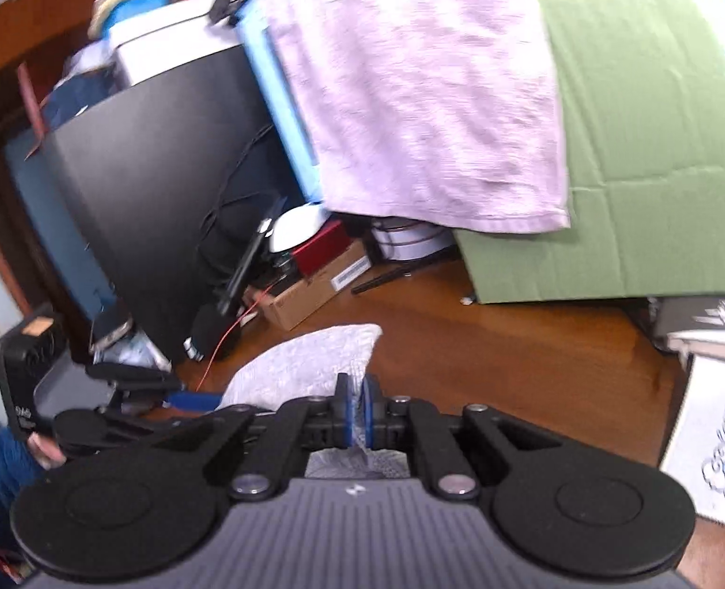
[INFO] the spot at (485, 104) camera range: 8.3 in
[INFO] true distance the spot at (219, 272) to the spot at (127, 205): 6.8 in
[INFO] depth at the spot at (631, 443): 6.3 in
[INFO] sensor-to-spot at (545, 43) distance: 6.1 in
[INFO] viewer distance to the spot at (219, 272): 19.1 in
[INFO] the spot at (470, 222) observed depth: 10.8 in
